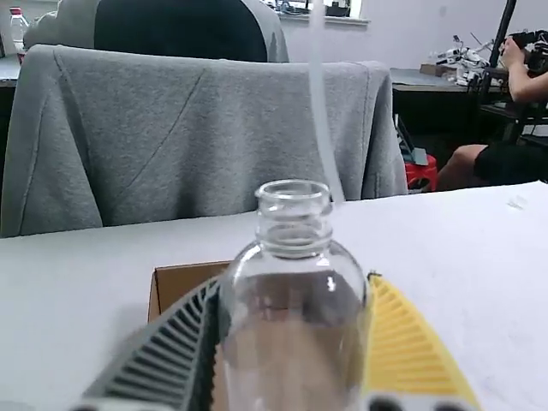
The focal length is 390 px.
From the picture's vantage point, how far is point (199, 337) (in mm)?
93

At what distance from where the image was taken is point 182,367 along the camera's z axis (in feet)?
0.277

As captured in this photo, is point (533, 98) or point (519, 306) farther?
point (533, 98)

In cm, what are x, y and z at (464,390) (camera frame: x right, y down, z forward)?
(3.8, 3.7, 7.8)

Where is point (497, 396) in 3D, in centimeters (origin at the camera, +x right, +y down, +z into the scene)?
(16.1, 13.6, 27.8)

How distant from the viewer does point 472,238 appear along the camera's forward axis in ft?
1.570

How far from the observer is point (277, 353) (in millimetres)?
104

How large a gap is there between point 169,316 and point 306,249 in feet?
0.131

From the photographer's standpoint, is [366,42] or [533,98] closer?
[533,98]

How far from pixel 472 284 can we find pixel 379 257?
3.71 inches

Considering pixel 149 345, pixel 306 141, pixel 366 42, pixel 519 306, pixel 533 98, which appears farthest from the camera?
pixel 366 42

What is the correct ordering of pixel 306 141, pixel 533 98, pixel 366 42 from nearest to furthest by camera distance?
pixel 306 141, pixel 533 98, pixel 366 42

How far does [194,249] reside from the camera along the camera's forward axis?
425mm

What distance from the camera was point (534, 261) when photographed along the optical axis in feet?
1.439

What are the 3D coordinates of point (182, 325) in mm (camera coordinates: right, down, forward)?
(-23, 29, 95)

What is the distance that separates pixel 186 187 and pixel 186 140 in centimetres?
6.2

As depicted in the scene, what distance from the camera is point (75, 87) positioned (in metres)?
0.407

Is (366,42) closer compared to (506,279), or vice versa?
(506,279)

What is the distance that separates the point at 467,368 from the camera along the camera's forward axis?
29.9cm

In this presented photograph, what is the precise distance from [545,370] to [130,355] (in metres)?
0.339

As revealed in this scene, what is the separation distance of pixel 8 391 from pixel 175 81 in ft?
1.041

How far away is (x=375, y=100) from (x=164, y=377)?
52.7 centimetres

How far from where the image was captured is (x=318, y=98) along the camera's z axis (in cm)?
49.2
